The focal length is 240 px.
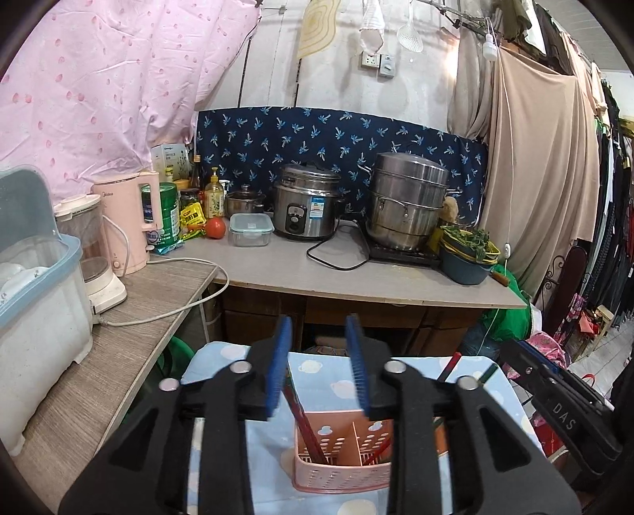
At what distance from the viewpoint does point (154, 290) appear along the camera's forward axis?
17.98 inches

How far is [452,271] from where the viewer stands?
29.89 inches

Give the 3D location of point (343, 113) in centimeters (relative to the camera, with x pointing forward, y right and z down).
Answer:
(94.0, 11.2, -63.2)

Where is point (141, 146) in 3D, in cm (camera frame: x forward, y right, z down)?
(65.6, -65.2, -40.8)

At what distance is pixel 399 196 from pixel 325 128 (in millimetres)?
493

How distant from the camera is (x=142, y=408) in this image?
5.2cm

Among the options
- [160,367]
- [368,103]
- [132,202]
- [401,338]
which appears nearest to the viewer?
[132,202]

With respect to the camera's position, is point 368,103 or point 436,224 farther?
point 368,103

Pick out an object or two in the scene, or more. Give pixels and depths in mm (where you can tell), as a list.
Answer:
- blue dotted cloth [317,388]: 383 mm
- pink kettle [127,225]: 457 mm
- dish box [35,285]
- pink perforated utensil holder [341,459]: 235 mm
- steamer pot [408,197]: 735 mm
- side table [130,317]: 364 mm

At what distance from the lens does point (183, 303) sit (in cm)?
44.4

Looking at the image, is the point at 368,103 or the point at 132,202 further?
the point at 368,103

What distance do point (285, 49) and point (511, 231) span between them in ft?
4.902

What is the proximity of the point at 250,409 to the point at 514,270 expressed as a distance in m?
1.567

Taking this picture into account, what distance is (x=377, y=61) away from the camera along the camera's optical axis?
0.886 metres

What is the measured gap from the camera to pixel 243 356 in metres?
0.430

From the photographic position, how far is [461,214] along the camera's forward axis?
1009mm

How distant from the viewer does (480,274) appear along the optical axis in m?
0.711

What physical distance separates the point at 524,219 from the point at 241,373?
4.673ft
